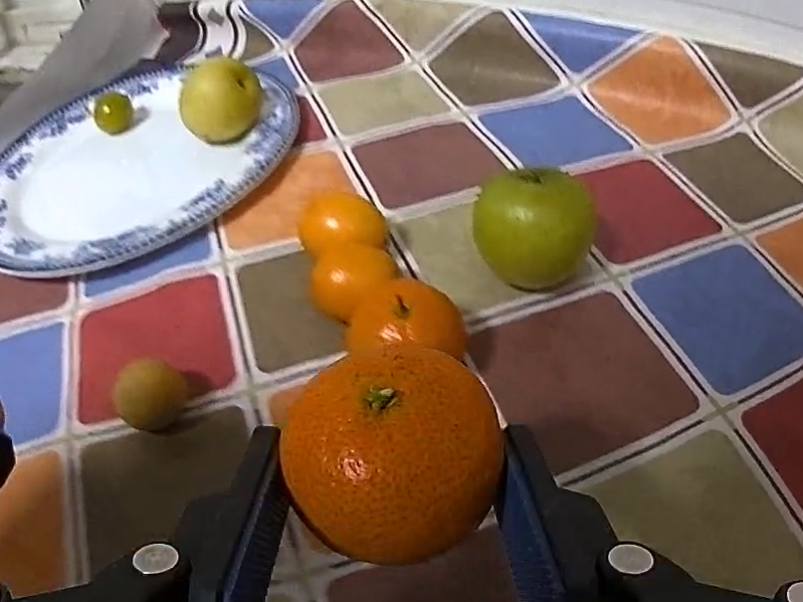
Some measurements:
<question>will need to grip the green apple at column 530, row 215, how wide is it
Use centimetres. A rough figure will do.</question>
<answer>Best guess: 5 cm.</answer>
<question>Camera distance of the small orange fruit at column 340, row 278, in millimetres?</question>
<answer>Close to 233 mm.</answer>
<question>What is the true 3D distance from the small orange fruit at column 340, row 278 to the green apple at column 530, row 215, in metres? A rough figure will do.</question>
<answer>roughly 0.07 m</answer>
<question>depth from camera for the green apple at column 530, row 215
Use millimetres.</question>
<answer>Maybe 226 mm.</answer>
